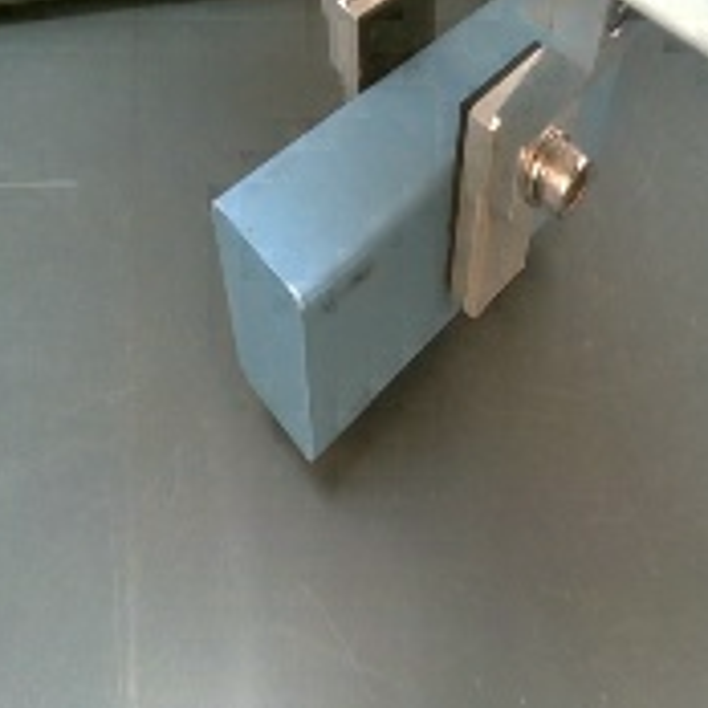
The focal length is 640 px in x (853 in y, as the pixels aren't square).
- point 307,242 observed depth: 121 mm
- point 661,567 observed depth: 139 mm
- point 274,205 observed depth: 125 mm
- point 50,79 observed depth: 222 mm
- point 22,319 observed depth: 174 mm
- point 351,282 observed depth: 123 mm
